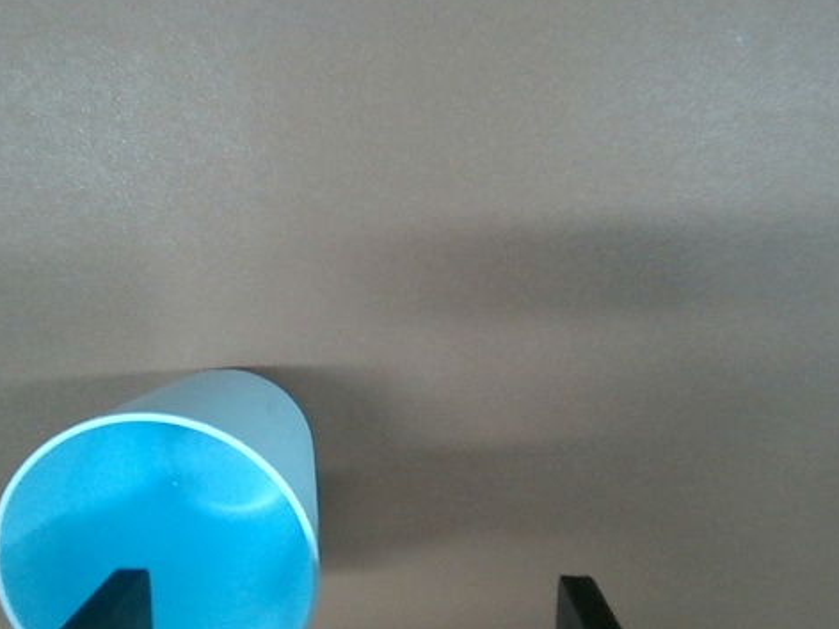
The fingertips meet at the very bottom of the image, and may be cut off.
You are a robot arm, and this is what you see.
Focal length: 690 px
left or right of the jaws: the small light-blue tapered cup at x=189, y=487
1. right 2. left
2
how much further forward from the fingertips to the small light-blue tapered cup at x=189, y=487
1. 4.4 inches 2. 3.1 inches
2
